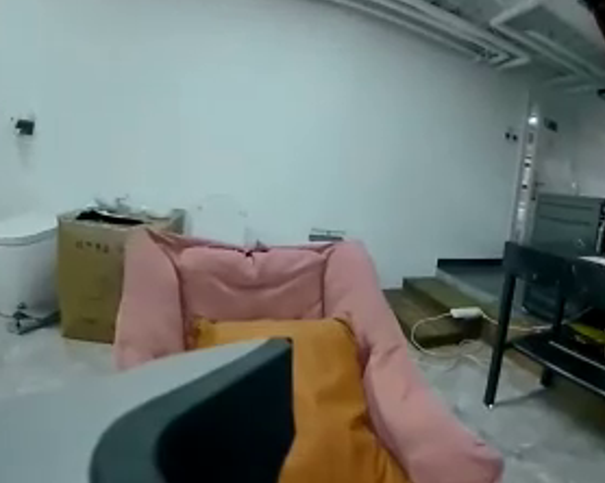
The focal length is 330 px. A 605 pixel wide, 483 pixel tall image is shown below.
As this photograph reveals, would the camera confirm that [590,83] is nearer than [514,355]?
No

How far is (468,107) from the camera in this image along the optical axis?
2.787 metres

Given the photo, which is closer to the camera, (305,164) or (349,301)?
(349,301)

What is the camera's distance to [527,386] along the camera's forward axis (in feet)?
4.953

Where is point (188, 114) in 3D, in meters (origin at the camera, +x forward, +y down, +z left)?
(2.520, -0.891, 0.895)

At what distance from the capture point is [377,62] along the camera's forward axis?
2604 mm

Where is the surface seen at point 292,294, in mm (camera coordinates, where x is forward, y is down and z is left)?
(921, 138, 28)

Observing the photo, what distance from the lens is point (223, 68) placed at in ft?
8.148

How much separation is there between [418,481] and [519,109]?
368.0 centimetres

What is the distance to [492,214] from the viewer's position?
3024 mm

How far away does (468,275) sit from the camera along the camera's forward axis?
9.297ft

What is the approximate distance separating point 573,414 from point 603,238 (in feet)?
3.190

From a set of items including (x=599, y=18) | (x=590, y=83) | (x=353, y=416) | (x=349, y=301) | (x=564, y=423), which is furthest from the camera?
(x=590, y=83)

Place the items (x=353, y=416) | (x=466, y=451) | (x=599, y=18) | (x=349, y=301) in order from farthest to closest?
(x=599, y=18)
(x=349, y=301)
(x=353, y=416)
(x=466, y=451)

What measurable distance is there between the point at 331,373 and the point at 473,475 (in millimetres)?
345

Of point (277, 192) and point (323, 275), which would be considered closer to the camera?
point (323, 275)

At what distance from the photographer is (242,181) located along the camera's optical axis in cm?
265.5

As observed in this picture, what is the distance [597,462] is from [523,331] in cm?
93.3

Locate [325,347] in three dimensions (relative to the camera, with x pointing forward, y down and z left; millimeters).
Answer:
(777, 239, -42)

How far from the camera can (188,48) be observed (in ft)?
7.957

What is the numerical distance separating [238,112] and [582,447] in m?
2.948

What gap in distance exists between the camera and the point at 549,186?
3057 mm

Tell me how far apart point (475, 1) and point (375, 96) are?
129.5 centimetres
